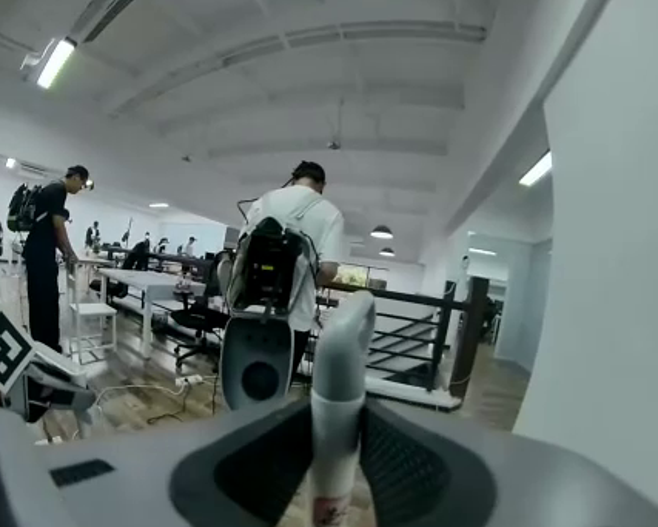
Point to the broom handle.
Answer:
(339, 409)

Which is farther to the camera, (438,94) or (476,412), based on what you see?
(438,94)

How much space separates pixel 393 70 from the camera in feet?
7.498

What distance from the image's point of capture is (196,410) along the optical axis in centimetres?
132.8

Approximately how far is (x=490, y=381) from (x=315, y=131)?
182.94 inches

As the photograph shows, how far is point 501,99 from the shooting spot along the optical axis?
1217mm

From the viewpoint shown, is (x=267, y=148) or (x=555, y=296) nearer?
(x=555, y=296)

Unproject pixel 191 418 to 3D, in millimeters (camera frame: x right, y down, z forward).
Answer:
(-925, 1004, 1239)

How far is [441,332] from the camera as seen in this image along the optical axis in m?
1.895

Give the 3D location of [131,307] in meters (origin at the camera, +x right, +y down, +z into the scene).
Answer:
(-2.998, 0.610, 2.931)

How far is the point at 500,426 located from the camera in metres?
1.428

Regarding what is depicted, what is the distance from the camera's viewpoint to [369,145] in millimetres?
3836

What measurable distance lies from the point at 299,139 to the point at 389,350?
3.748 metres

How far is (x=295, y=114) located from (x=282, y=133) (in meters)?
0.556

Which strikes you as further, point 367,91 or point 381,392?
point 367,91

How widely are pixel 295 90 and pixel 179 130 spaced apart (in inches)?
94.89

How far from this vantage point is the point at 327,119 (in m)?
3.379

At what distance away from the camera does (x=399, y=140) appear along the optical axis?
12.029ft
